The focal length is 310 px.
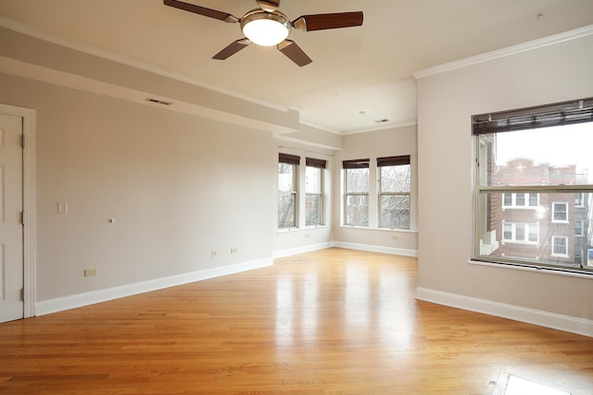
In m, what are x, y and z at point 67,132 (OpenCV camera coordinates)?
(-2.60, -0.74, 3.49)

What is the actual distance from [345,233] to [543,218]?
4806 mm

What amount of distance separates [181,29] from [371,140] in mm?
5218

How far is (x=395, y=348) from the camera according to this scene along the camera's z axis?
2.59 metres

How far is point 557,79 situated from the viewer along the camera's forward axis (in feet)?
9.77

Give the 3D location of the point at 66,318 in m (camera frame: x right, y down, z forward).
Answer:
(-2.43, 1.28, 3.23)

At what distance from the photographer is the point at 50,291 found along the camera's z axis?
3.38 metres

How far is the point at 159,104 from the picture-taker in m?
4.15

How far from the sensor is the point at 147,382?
2120mm

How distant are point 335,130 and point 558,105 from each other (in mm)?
4747

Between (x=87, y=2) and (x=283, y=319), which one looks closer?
(x=87, y=2)

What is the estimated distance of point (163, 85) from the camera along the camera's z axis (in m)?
3.79

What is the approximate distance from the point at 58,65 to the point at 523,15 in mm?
4325

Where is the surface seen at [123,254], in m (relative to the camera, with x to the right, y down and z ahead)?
(-2.23, 0.74, 3.95)

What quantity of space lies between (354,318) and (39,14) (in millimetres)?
4078

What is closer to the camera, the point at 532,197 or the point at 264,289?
the point at 532,197

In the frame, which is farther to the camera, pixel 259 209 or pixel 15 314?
pixel 259 209

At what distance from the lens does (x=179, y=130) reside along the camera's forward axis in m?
4.49

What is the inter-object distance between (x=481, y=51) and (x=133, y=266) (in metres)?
4.88

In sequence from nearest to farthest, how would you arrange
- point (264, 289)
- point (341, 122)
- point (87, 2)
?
point (87, 2) → point (264, 289) → point (341, 122)

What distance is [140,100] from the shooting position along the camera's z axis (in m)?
3.95

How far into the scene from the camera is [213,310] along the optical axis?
3.51 meters

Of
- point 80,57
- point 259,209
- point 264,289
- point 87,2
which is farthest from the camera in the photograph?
point 259,209
